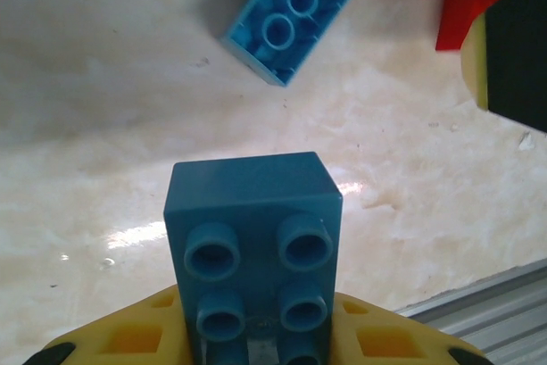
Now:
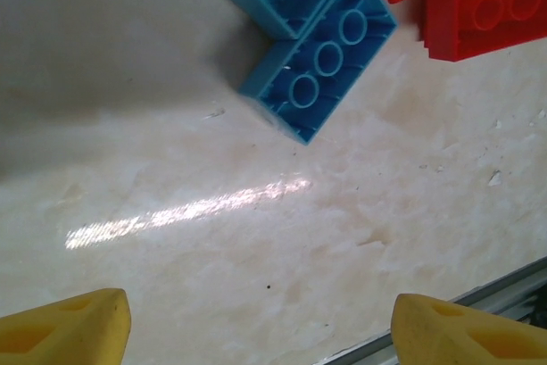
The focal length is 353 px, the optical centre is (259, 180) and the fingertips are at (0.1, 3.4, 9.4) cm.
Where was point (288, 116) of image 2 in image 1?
[266, 59]
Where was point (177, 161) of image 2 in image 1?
[165, 111]
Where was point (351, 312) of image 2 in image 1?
[362, 282]
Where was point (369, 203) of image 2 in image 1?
[374, 163]
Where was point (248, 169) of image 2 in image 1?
[237, 120]
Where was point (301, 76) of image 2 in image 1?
[273, 16]
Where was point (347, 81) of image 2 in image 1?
[325, 20]
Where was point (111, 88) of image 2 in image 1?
[98, 38]
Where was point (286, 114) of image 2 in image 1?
[264, 58]
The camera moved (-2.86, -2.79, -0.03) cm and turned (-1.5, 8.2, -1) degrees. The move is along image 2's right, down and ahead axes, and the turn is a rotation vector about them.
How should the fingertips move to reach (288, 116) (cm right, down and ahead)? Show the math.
Match in image 1: (266, 59)
Lens distortion: small
Corrected for the turn = (266, 59) rotated by (1.5, -8.2, 1) degrees = (217, 47)
Shift in x = 217 - 288 = -71 px
Pixels from centre = 217 - 259 = -42 px
Depth = (focal length × move right - pixels from centre × move ahead) / shift = (353 × (-2.86) - (-42) × (-0.03)) / (-71) = (-1009.58 - 1.26) / (-71) = -1010.84 / (-71) = 14.2 cm
Right of the camera = (x - centre x) × depth / focal length = (288 - 259) × 14.2 / 353 = 1.2 cm
Down from the camera = (y - centre y) × depth / focal length = (116 - 180) × 14.2 / 353 = -2.6 cm
Offset = (right, down, depth) - fingertips = (1.2, -2.6, 14.2) - (0.1, 3.4, 9.4) = (1.1, -6.0, 4.8) cm
Would the fingertips close on that exact spot? no
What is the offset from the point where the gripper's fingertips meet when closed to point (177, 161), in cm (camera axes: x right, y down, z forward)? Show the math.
Match in image 1: (165, 111)
Lens distortion: small
Corrected for the turn = (165, 111) rotated by (1.5, -8.2, 1) degrees = (109, 95)
Shift in x = 109 - 177 = -68 px
Pixels from centre = 109 - 259 = -150 px
Depth = (focal length × move right - pixels from centre × move ahead) / shift = (353 × (-2.86) - (-150) × (-0.03)) / (-68) = (-1009.58 - 4.5) / (-68) = -1014.08 / (-68) = 14.9 cm
Right of the camera = (x - centre x) × depth / focal length = (177 - 259) × 14.9 / 353 = -3.5 cm
Down from the camera = (y - centre y) × depth / focal length = (161 - 180) × 14.9 / 353 = -0.8 cm
Offset = (right, down, depth) - fingertips = (-3.5, -0.8, 14.9) - (0.1, 3.4, 9.4) = (-3.6, -4.2, 5.5) cm
Would the fingertips close on that exact spot? no
